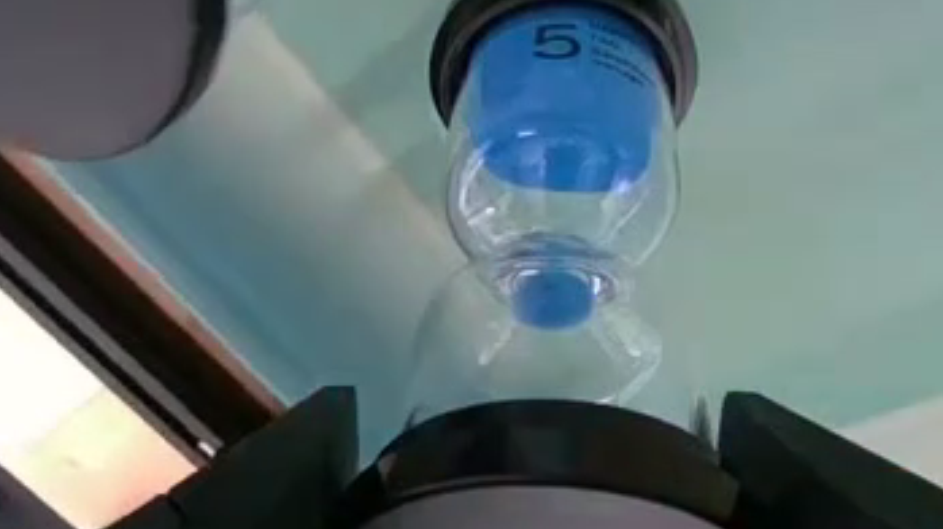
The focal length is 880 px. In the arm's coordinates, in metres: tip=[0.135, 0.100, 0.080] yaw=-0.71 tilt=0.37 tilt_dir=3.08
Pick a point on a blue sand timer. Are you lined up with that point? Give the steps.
Blue sand timer: at (557, 160)
Going straight down, the gripper lands at: (637, 133)
Offset right in the image ≈ -0.005 m
Offset up in the image ≈ 0.022 m, ignoring height (the point only appears below the landing spot because of the viewpoint)
Image right, in the arm's axes = (cos(yaw), sin(yaw)) = (cos(-0.71), sin(-0.71)) = (0.758, -0.652)
Image up, in the arm's axes = (-sin(yaw), cos(yaw)) = (0.652, 0.758)
Move = offset right × image right + offset up × image up = -0.005 × (0.758, -0.652) + 0.022 × (0.652, 0.758) = (0.011, 0.020) m
Target = tip + move = (0.135, 0.100) + (0.011, 0.020) = (0.146, 0.120) m
Length of the move = √(0.011² + 0.020²) = 0.023 m
Lined up (within 0.02 m)? 0.023 ≥ 0.02, so no
